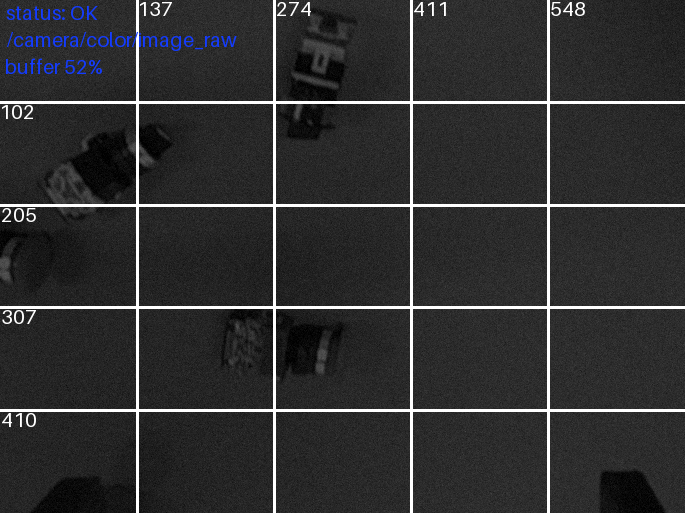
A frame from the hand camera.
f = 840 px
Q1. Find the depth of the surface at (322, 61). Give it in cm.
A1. 47.3 cm.

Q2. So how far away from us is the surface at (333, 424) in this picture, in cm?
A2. 57.9 cm.

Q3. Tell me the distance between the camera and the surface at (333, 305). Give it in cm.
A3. 55.3 cm.

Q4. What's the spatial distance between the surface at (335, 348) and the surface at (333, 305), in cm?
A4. 3.1 cm.

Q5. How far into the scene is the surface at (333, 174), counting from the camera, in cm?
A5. 52.7 cm.

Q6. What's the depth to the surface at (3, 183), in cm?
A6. 54.1 cm.

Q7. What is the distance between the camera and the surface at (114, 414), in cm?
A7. 58.5 cm.

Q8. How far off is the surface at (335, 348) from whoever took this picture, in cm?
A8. 53.6 cm.

